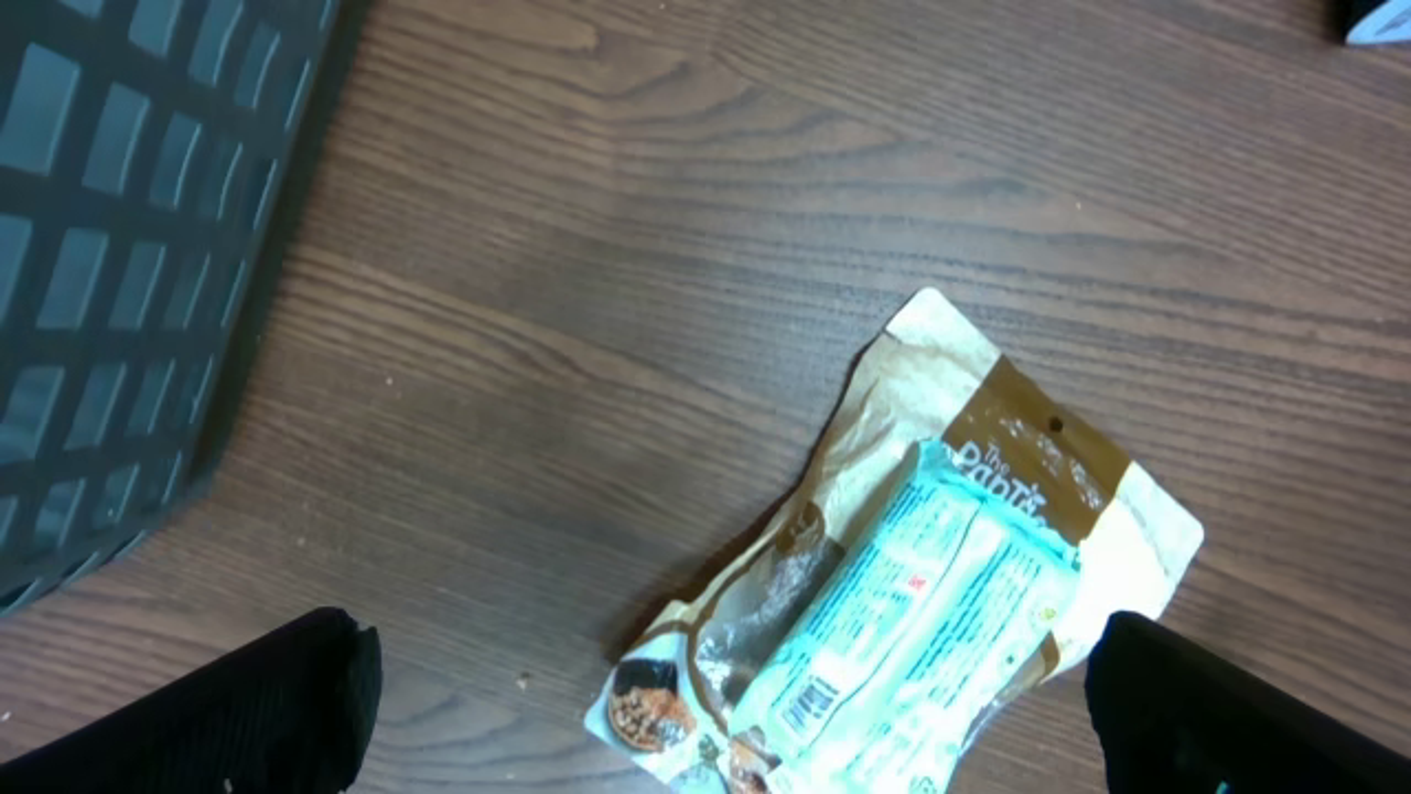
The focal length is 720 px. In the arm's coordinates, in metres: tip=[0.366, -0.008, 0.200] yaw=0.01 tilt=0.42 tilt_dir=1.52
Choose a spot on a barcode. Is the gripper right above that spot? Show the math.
Barcode: pixel (810, 706)
Spot straight below the gripper: (691, 460)
Offset right in the image ≈ 0.043 m
Offset up in the image ≈ -0.082 m
Image right, in the arm's axes = (cos(yaw), sin(yaw)) = (cos(0.01), sin(0.01)) = (1.000, 0.010)
Image up, in the arm's axes = (-sin(yaw), cos(yaw)) = (-0.010, 1.000)
Move = offset right · image right + offset up · image up = 0.043 · (1.000, 0.010) + (-0.082) · (-0.010, 1.000) = (0.044, -0.082) m
Goal = tip + move = (0.366, -0.008) + (0.044, -0.082) = (0.410, -0.090) m
Length of the move = √(0.044² + (-0.082)²) = 0.093 m
Lined up (within 0.02 m)? 0.093 ≥ 0.02, so no
